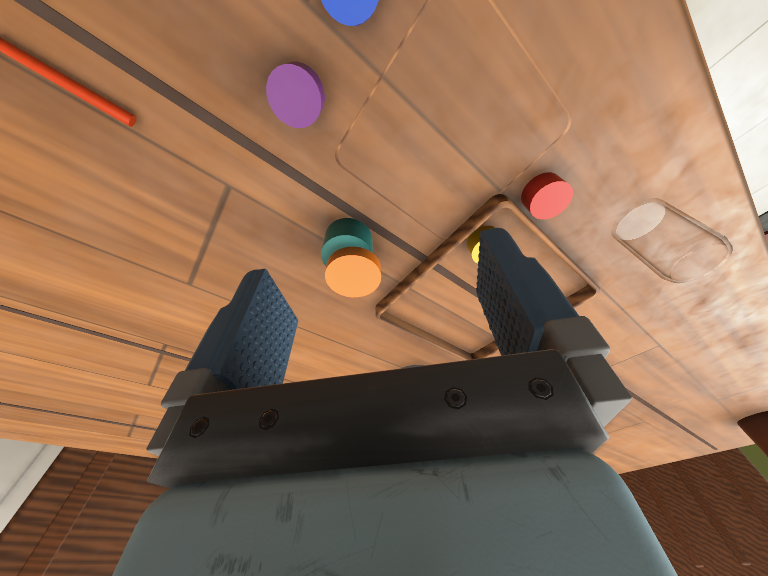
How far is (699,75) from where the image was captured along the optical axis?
17.9 centimetres

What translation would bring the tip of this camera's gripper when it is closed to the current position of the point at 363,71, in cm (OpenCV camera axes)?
(-1.0, -13.2, 4.0)

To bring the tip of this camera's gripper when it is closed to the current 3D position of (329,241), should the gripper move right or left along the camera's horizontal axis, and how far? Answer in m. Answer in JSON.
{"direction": "left", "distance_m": 0.041}

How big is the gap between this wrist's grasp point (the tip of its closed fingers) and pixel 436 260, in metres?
0.139

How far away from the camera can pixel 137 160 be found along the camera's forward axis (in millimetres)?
201

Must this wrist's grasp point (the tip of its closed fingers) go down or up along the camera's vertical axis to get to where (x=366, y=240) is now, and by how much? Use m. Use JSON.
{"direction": "up", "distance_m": 0.036}

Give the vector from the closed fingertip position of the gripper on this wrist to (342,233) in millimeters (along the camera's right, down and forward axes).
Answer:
(-30, -41, 90)

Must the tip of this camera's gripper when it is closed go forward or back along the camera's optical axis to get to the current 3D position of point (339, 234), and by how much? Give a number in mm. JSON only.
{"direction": "forward", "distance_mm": 90}

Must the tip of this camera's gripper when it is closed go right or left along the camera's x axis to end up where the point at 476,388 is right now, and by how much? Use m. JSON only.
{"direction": "right", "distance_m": 0.024}

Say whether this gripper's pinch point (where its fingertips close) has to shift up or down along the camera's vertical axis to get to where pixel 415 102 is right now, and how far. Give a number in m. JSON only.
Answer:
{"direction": "up", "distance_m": 0.121}

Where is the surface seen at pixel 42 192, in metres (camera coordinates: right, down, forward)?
(-0.268, -0.075, 0.215)

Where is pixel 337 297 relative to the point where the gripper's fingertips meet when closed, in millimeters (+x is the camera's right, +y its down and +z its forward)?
(-49, 14, 175)

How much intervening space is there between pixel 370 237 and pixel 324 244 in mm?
42

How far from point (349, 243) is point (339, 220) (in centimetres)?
2.8

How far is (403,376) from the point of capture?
0.214 ft

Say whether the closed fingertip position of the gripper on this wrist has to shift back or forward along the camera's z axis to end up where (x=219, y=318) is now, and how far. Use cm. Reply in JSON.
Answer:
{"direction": "back", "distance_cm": 2.8}

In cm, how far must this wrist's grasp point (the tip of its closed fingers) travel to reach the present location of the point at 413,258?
14.8

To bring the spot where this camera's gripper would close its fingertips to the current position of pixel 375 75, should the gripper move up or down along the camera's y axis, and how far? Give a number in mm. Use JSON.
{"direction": "up", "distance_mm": 131}

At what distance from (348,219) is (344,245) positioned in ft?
0.089

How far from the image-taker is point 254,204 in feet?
0.748
